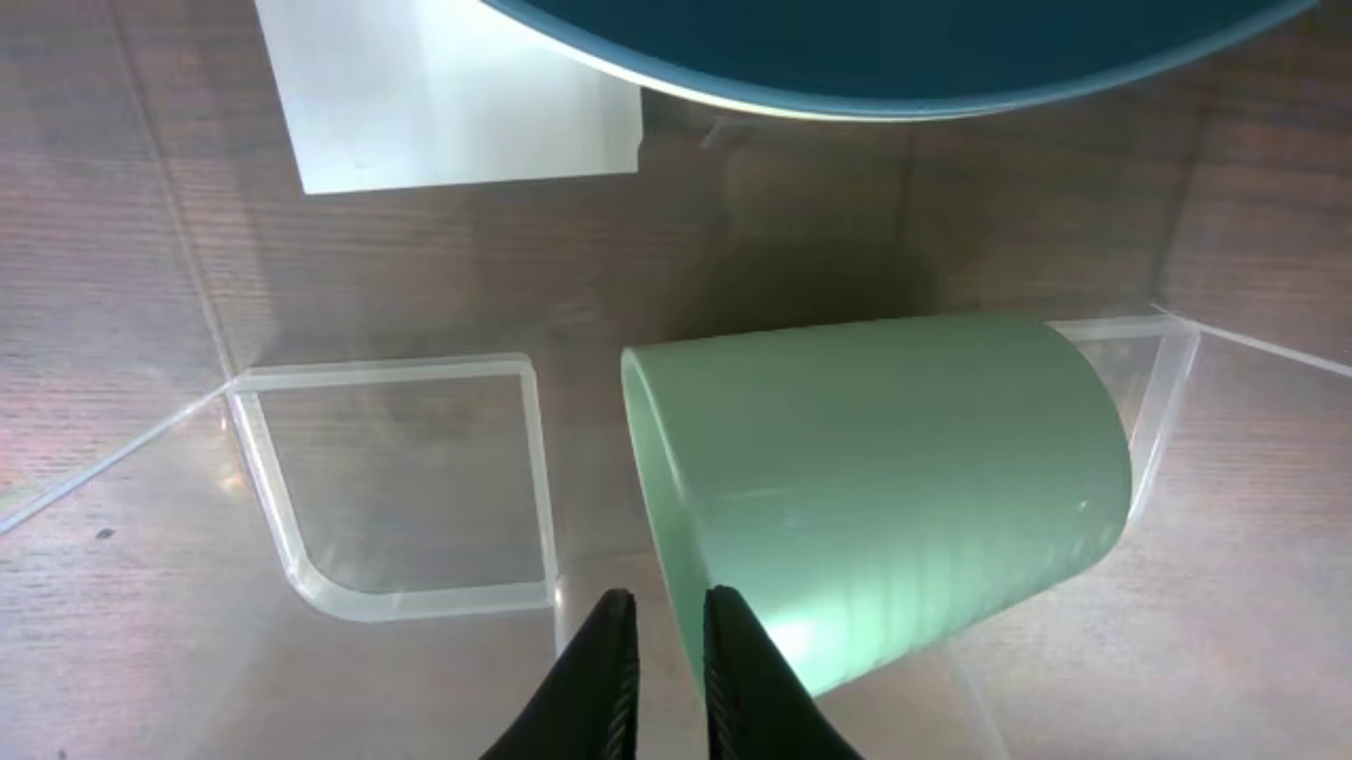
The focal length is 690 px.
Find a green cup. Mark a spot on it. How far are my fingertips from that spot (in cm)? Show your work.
Where the fingertips would meet: at (671, 625), depth ~ 9.5 cm
Green cup: at (884, 463), depth ~ 12.0 cm
Ahead = object depth - fingertip depth = 12.0 - 9.5 = 2.5 cm
Right of the fingertips ~ 3.7 cm
Down from the fingertips ~ -1.9 cm
Straight-line distance = sqrt(ahead**2 + right**2 + down**2) = sqrt(2.5**2 + 3.7**2 + (-1.9)**2) = 4.9 cm
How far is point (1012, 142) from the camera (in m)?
0.16
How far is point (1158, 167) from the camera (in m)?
0.17
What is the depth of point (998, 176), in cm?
16.4
